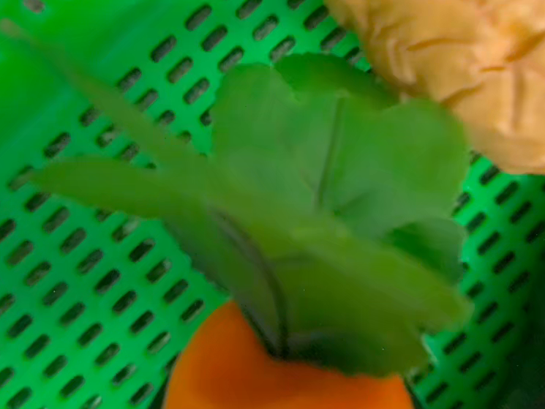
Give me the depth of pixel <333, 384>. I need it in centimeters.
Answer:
7.5 centimeters, roughly.
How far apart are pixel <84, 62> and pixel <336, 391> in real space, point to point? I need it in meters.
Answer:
Around 0.092 meters.
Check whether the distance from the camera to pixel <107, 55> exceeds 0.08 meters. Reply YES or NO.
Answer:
YES
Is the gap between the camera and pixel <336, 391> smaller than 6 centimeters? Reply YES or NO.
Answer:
NO
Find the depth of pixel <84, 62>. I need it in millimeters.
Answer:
Roughly 119 millimeters from the viewpoint.
